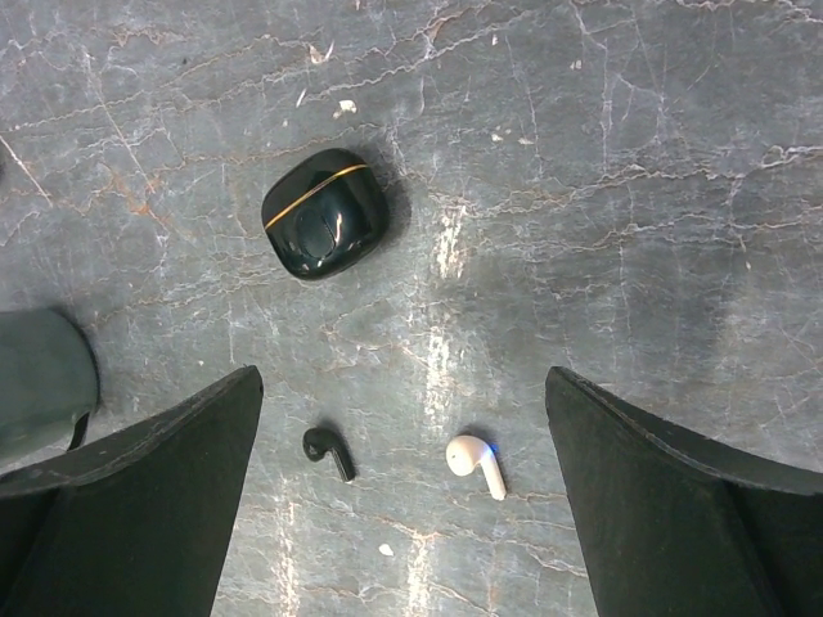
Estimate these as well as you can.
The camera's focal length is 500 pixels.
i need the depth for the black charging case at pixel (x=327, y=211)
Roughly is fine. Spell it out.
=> Nineteen centimetres
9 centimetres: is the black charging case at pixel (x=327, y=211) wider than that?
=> No
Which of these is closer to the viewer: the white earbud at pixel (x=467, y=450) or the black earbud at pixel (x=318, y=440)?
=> The white earbud
